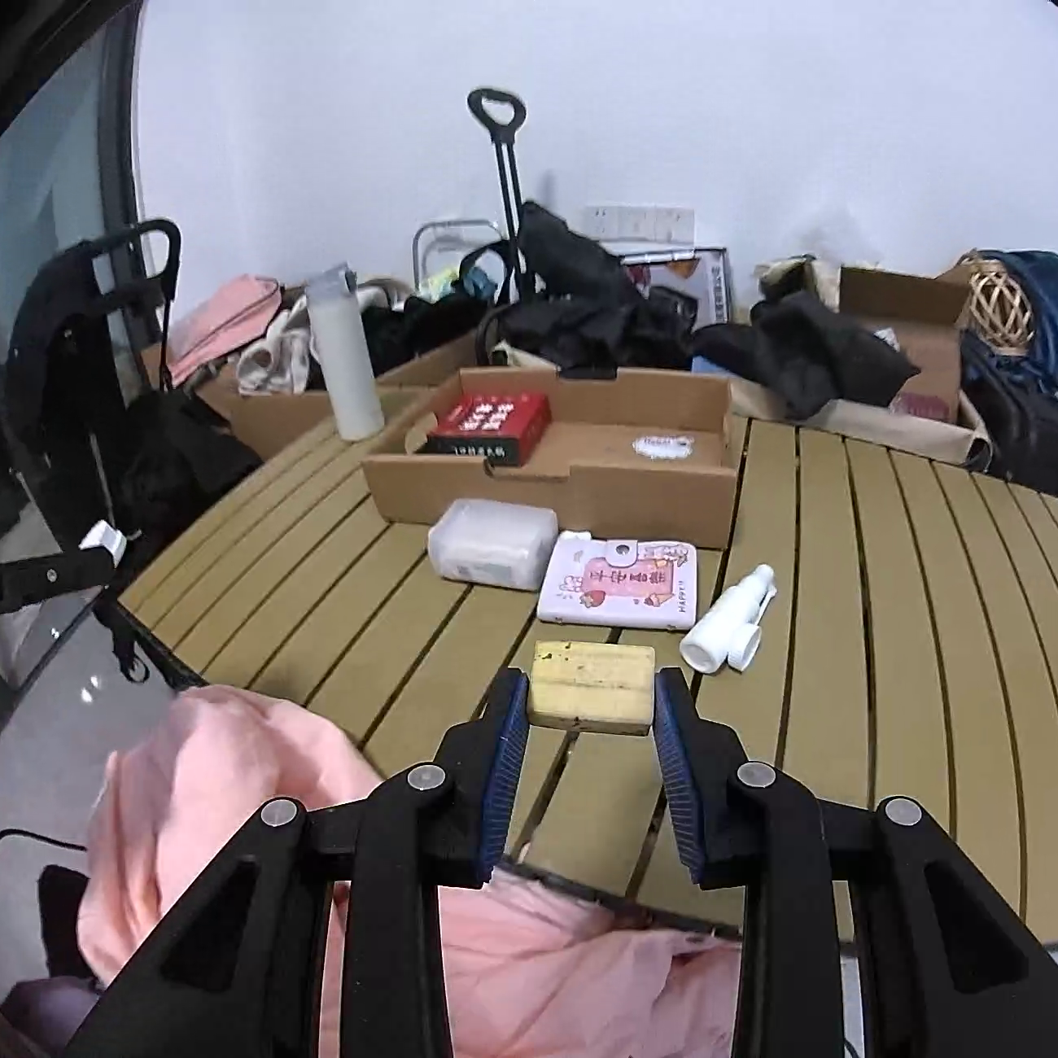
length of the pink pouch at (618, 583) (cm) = 10.5
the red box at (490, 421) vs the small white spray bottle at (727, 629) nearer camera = small white spray bottle
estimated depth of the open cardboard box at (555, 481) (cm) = 37.4
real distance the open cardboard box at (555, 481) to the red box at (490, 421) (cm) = 17.9
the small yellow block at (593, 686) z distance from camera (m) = 0.122
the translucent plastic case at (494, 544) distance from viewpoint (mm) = 354
